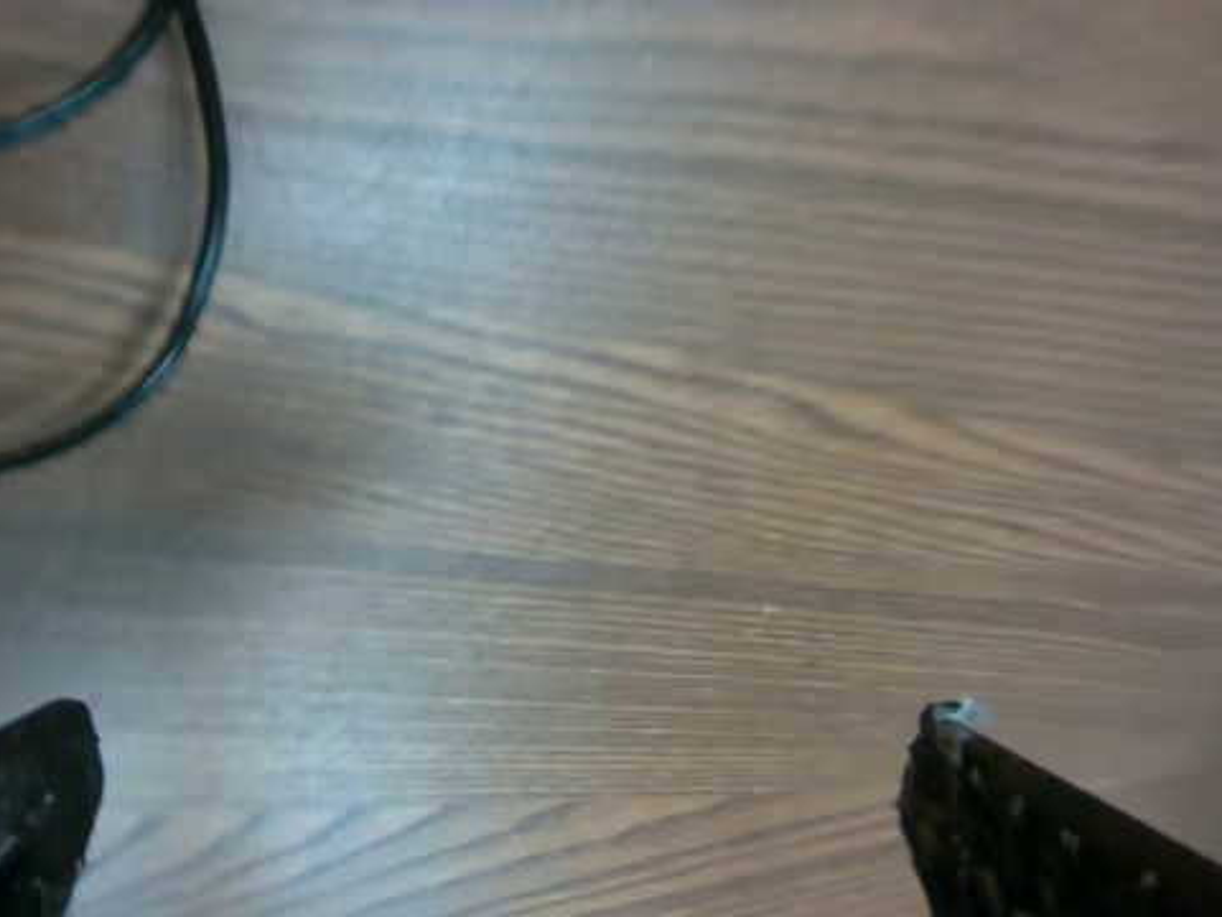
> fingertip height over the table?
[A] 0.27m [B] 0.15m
B
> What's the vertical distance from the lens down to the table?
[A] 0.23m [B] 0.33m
A
